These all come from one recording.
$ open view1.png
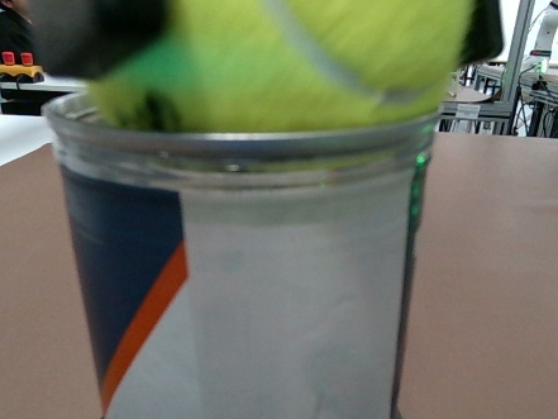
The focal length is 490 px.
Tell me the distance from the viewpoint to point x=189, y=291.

8.0 cm

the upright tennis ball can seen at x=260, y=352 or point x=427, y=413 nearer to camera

the upright tennis ball can seen at x=260, y=352

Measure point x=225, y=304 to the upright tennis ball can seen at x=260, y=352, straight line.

1.1 cm

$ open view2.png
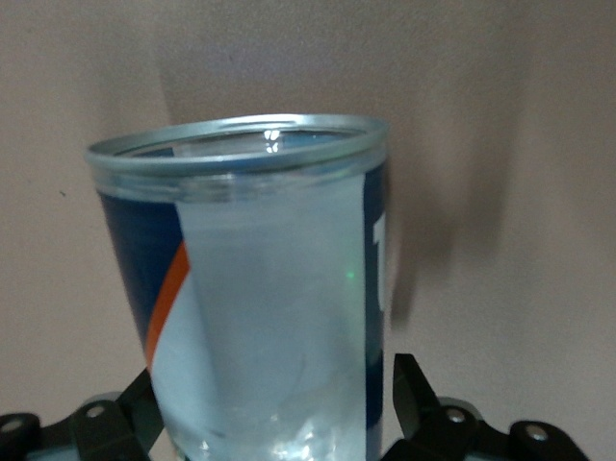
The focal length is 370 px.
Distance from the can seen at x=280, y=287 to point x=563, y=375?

15.8 cm

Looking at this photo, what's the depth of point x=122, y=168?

7.8 cm

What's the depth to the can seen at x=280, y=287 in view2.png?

8.7 cm

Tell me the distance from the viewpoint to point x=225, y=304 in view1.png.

8.0 cm

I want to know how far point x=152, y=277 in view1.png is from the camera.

8.1 cm

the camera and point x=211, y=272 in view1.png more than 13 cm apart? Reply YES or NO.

NO

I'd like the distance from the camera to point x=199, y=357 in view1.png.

8.3 cm

